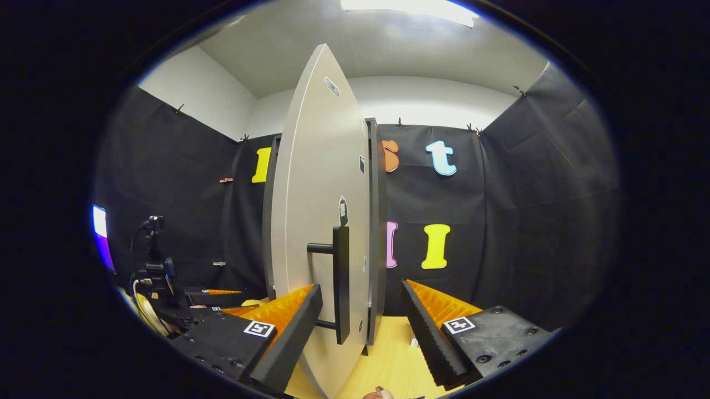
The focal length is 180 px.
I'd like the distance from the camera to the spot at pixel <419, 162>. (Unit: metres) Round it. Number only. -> 1.08
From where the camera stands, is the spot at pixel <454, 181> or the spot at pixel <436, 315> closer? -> spot at pixel <436, 315>
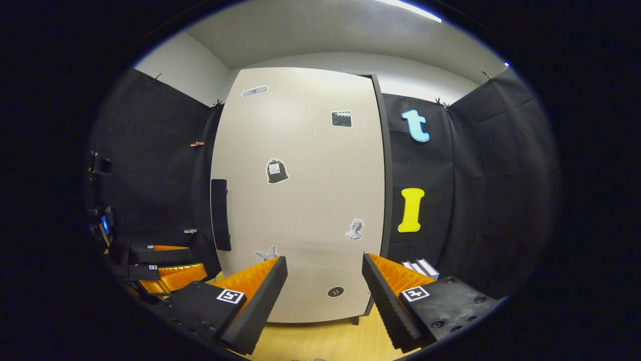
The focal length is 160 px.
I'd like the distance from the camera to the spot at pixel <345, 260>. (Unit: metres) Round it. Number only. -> 0.33
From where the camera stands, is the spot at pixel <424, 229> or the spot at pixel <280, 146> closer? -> spot at pixel <280, 146>
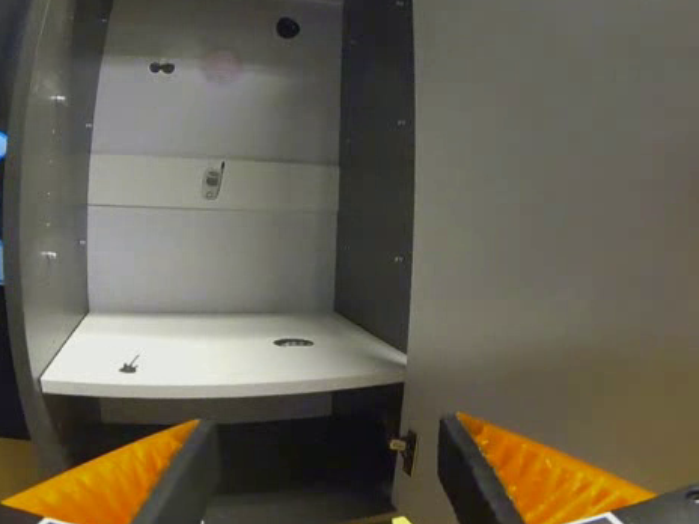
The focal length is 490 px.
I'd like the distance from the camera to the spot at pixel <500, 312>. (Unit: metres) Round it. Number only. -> 0.34
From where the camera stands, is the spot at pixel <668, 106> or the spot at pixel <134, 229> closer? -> spot at pixel <668, 106>
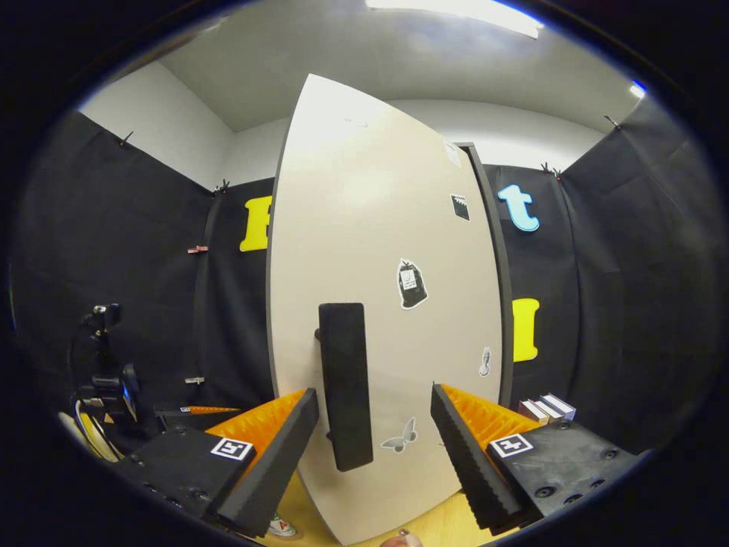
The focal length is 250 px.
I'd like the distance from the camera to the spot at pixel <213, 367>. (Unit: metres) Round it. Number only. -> 0.89
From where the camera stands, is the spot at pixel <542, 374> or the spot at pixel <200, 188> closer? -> spot at pixel <542, 374>
